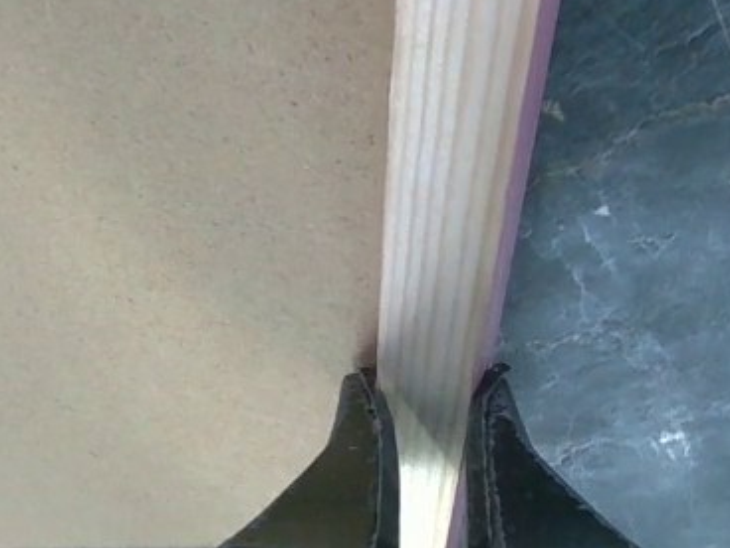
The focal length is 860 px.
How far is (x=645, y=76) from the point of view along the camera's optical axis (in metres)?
0.145

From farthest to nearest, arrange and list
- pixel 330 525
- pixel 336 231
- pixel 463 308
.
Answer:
pixel 336 231, pixel 463 308, pixel 330 525

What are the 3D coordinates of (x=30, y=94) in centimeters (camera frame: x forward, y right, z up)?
(16.2, -6.0, 3.2)

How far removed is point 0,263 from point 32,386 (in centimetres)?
4.5

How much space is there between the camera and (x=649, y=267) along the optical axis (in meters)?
0.172

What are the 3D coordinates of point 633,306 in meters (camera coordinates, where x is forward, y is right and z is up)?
(0.180, 0.058, -0.007)

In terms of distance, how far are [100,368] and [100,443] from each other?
3.6 cm

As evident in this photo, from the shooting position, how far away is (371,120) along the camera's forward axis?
0.143m

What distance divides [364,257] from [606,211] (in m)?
0.049

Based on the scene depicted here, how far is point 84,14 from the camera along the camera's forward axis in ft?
0.481

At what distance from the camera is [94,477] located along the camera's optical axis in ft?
0.843

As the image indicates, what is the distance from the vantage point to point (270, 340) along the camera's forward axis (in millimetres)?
189

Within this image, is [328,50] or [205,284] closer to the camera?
[328,50]

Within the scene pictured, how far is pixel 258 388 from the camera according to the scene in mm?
203

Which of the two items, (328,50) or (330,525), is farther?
(328,50)

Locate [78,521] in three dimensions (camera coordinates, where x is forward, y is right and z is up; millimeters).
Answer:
(282, -91, -80)

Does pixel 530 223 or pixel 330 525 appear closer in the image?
pixel 330 525

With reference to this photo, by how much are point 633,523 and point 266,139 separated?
0.154m

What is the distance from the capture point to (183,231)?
0.174m

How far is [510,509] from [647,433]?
134 mm

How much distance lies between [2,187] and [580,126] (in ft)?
0.379

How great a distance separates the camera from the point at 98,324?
0.204 metres

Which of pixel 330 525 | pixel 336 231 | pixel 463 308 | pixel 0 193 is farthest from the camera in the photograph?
pixel 0 193
